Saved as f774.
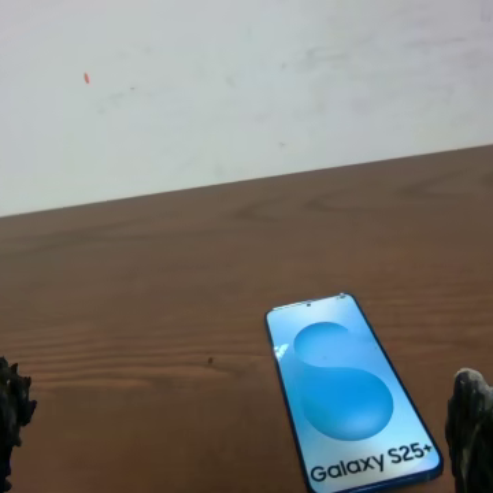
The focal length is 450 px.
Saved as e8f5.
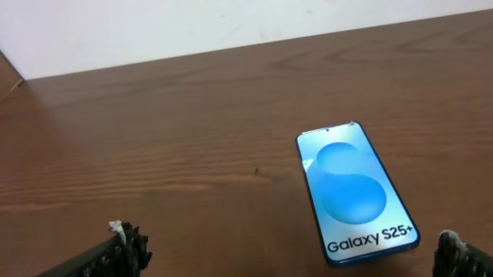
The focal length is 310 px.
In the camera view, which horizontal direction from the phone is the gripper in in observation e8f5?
Left.
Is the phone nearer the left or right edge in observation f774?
Right.
